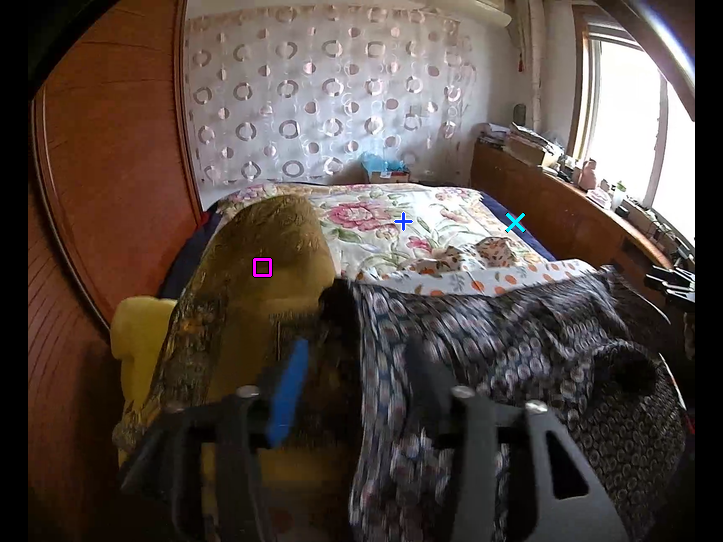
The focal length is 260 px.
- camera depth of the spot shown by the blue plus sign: 1032mm
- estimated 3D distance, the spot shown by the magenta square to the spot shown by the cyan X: 1284mm
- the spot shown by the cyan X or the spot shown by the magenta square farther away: the spot shown by the cyan X
